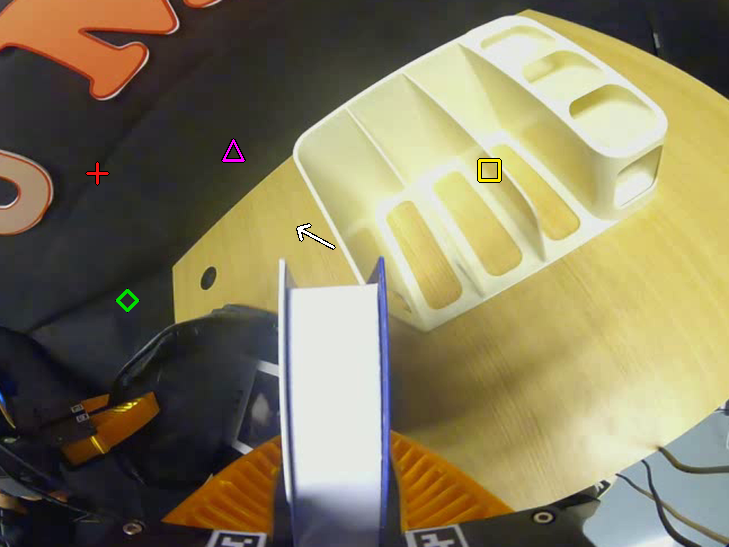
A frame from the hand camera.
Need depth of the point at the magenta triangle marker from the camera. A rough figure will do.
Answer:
~63 centimetres
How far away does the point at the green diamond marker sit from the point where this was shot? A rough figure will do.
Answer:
~80 centimetres
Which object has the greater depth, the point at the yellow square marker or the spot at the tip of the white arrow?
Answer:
The spot at the tip of the white arrow
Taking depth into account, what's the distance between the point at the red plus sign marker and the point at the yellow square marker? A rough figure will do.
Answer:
~66 centimetres
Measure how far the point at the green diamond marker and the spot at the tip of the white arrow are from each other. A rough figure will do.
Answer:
~55 centimetres
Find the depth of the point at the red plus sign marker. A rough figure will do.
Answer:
~50 centimetres
